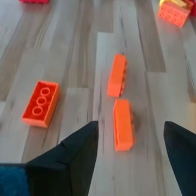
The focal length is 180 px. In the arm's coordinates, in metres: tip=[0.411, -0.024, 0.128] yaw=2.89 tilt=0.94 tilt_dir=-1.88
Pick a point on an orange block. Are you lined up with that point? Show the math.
Orange block: pixel (122, 126)
Going straight down, the gripper lands at: (117, 175)
Error right in the picture ≈ 0.004 m
Error up in the picture ≈ 0.055 m
Picture right, in the arm's axes = (cos(yaw), sin(yaw)) = (cos(2.89), sin(2.89)) = (-0.969, 0.249)
Picture up, in the arm's axes = (-sin(yaw), cos(yaw)) = (-0.249, -0.969)
Move = error right × picture right + error up × picture up = 0.004 × (-0.969, 0.249) + 0.055 × (-0.249, -0.969) = (-0.018, -0.052) m
New position = tip + move = (0.411, -0.024) + (-0.018, -0.052) = (0.393, -0.076) m
Distance to move = √((-0.018)² + (-0.052)²) = 0.055 m
Lined up (within 0.02 m)? 0.055 ≥ 0.02, so no
